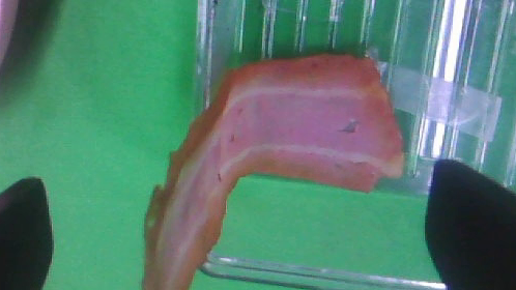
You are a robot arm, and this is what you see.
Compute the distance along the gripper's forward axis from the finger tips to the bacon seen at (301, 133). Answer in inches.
2.4 inches

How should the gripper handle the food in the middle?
Pinch it gently near its middle and lift slowly, since it is soft and could bend or tear.

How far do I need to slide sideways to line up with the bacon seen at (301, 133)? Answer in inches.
1.0 inches to the right

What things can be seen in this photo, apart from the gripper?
bacon, a shiny ridged rack or tray, a green surface, part of something pink

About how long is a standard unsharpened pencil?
about 19 cm

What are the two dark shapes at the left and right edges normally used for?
gripping and picking things up

